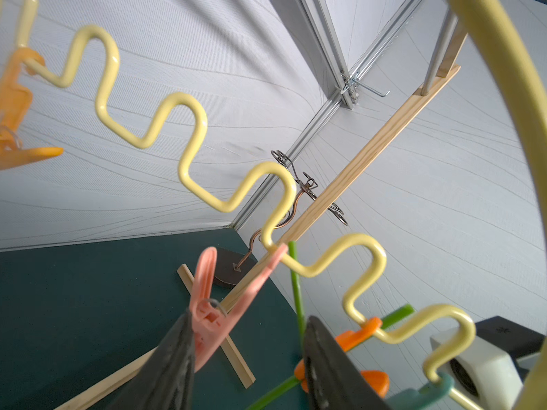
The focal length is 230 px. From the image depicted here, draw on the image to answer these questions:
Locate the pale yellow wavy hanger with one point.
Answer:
(276, 168)

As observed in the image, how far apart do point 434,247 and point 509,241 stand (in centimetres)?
14.0

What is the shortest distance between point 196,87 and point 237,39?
0.332 ft

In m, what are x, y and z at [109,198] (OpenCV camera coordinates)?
(-0.322, -0.012, 0.420)

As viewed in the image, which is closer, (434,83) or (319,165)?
(434,83)

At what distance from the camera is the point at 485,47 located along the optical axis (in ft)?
0.217

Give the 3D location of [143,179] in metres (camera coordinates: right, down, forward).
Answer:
(-0.270, -0.050, 0.448)

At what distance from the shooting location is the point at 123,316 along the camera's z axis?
382 millimetres

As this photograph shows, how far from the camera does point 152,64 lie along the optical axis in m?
0.313

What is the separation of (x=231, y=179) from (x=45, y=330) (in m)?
0.489

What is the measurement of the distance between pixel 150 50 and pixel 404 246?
0.715 m

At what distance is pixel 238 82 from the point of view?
0.442m

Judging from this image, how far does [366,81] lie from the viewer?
717 mm

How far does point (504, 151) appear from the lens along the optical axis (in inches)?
23.10

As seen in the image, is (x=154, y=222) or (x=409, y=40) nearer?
(x=154, y=222)

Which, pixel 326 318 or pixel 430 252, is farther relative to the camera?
pixel 326 318

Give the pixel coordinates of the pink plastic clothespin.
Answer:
(210,330)

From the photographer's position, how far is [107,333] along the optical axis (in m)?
0.347

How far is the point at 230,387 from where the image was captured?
43.3 cm
